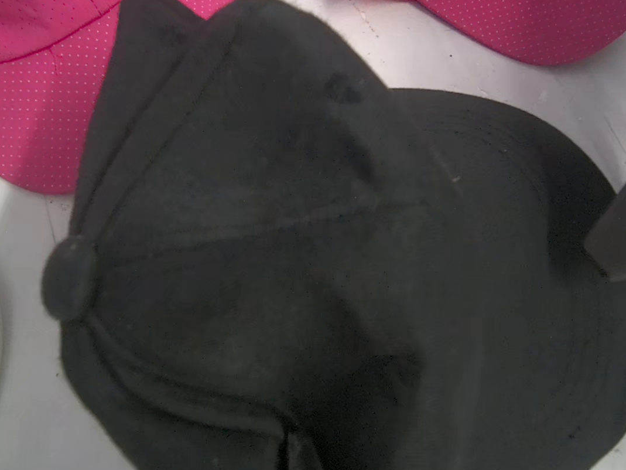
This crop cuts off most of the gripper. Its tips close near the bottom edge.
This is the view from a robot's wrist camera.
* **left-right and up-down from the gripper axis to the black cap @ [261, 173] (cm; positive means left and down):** (+1, -6)
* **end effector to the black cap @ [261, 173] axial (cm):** 2
